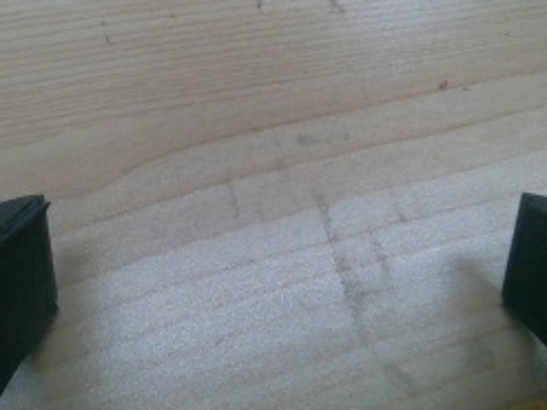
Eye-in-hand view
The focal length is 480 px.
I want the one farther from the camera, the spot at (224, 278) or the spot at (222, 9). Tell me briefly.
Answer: The spot at (222, 9), I'd say.
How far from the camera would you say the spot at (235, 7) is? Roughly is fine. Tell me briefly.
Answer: 13 cm from the camera.
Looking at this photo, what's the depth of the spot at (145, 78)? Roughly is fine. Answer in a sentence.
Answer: Its depth is about 12 cm.
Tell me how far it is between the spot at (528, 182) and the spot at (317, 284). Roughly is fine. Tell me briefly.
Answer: About 6 cm.
